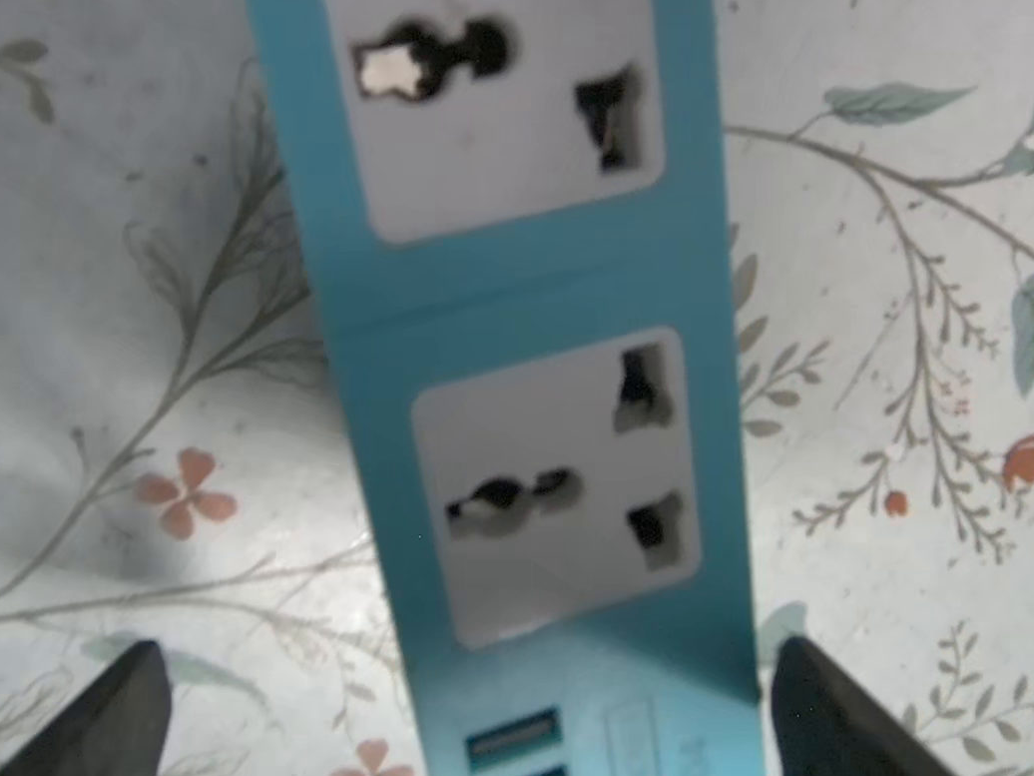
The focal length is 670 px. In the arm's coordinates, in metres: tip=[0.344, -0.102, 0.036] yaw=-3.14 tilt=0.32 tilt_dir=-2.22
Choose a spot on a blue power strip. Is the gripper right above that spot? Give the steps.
Blue power strip: at (495, 216)
Going straight down, the gripper lands at: (463, 684)
Offset right in the picture ≈ 0.002 m
Offset up in the picture ≈ 0.062 m
Picture right, in the arm's axes = (cos(yaw), sin(yaw)) = (cos(-3.14), sin(-3.14)) = (-1.000, -0.002)
Picture up, in the arm's axes = (-sin(yaw), cos(yaw)) = (0.002, -1.000)
Move = offset right × picture right + offset up × picture up = 0.002 × (-1.000, -0.002) + 0.062 × (0.002, -1.000) = (-0.002, -0.062) m
Goal = tip + move = (0.344, -0.102) + (-0.002, -0.062) = (0.342, -0.164) m
Distance to move = √((-0.002)² + (-0.062)²) = 0.062 m
Lined up (within 0.02 m)? 0.062 ≥ 0.02, so no
